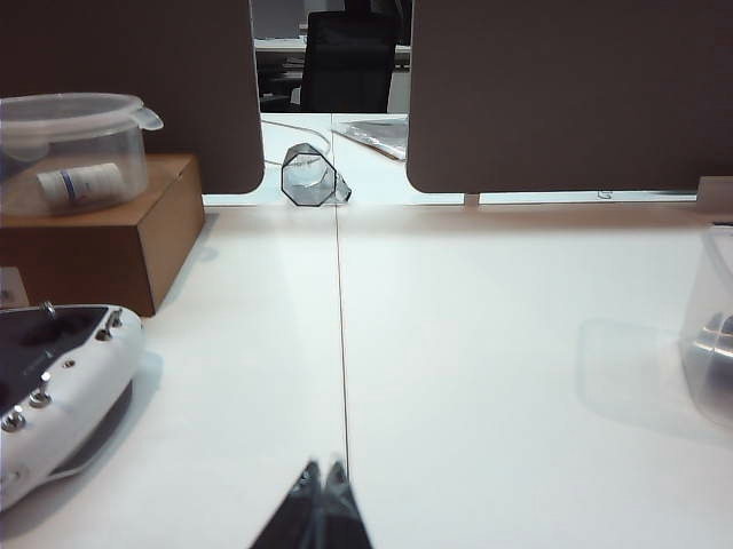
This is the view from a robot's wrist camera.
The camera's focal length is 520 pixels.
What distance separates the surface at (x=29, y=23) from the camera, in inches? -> Looks like 22.5 inches.
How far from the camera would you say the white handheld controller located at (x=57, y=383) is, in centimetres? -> Approximately 29.6 centimetres.
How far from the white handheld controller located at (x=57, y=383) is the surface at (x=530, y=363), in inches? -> Somewhere around 13.3 inches.
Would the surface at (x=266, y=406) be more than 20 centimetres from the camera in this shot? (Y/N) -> Y
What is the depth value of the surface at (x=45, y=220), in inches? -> 17.0 inches, roughly.
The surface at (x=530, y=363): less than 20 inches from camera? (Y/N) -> Y
